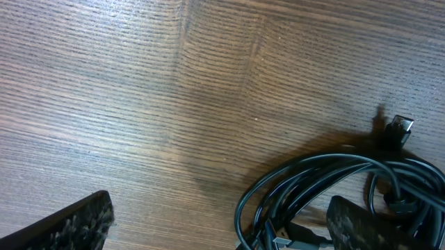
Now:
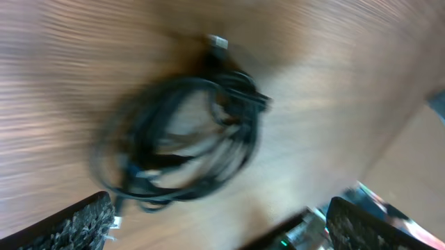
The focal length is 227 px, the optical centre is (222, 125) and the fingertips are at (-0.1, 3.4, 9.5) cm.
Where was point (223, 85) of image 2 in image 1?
[394, 171]
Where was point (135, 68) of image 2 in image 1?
[299, 131]
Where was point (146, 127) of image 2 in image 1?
[291, 192]
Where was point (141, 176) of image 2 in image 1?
[275, 240]
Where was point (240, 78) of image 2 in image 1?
[423, 170]
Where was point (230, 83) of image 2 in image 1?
[405, 173]
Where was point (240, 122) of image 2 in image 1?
[409, 224]
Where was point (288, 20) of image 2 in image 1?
out of view
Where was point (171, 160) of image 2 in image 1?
[303, 233]
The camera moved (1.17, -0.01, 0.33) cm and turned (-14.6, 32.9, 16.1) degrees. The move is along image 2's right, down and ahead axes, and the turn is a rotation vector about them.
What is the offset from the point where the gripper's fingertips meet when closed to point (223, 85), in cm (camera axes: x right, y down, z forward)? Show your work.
Same point in image 1: (394, 171)
Lens distortion: small, but the parallax is too slight for a reliable depth
Depth by eye ≈ 15.5 cm
Right of the camera = (x − centre x) × depth / focal length = (223 − 222) × 15.5 / 227 = 0.1 cm
Down from the camera = (y − centre y) × depth / focal length = (85 − 125) × 15.5 / 227 = -2.7 cm
From the fingertips = (right, down, depth) − fingertips = (0.1, -2.7, 15.5) − (-0.1, 3.4, 9.5) = (0.2, -6.1, 6.0) cm
Would closing now pinch that exact spot? no
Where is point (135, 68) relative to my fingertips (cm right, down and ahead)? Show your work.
Same point in image 1: (299, 131)
Lens distortion: small
Corrected for the turn = (299, 131) rotated by (14.6, -32.9, -16.1) degrees = (156, 69)
Parallax in x = 156 − 135 = 21 px
Pixels from centre = 156 − 222 = -66 px
Depth = (focal length × move right − pixels from centre × move ahead) / parallax = (227 × 1.17 − (-66) × 0.33) / 21 = (265.59 − (-21.78)) / 21 = 287.37 / 21 = 13.7 cm
Right of the camera = (x − centre x) × depth / focal length = (135 − 222) × 13.7 / 227 = -5.3 cm
Down from the camera = (y − centre y) × depth / focal length = (68 − 125) × 13.7 / 227 = -3.4 cm
From the fingertips = (right, down, depth) − fingertips = (-5.3, -3.4, 13.7) − (-0.1, 3.4, 9.5) = (-5.2, -6.8, 4.2) cm
Would closing now pinch that exact spot? no
